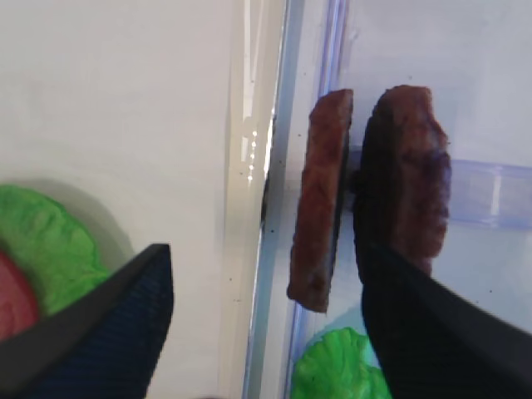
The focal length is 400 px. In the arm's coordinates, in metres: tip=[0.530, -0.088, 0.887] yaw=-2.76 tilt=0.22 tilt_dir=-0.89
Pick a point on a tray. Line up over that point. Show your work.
Tray: at (249, 166)
Where the gripper would land: (278, 202)
Offset right in the image ≈ -0.016 m
Offset up in the image ≈ 0.019 m
Image right, in the arm's axes = (cos(yaw), sin(yaw)) = (cos(-2.76), sin(-2.76)) = (-0.928, -0.372)
Image up, in the arm's axes = (-sin(yaw), cos(yaw)) = (0.372, -0.928)
Move = offset right · image right + offset up · image up = -0.016 · (-0.928, -0.372) + 0.019 · (0.372, -0.928) = (0.022, -0.012) m
New position = tip + move = (0.530, -0.088) + (0.022, -0.012) = (0.552, -0.100) m
Length of the move = √(0.022² + (-0.012)²) = 0.025 m
Lined up before the move (within 0.02 m)? 0.025 ≥ 0.02, so no
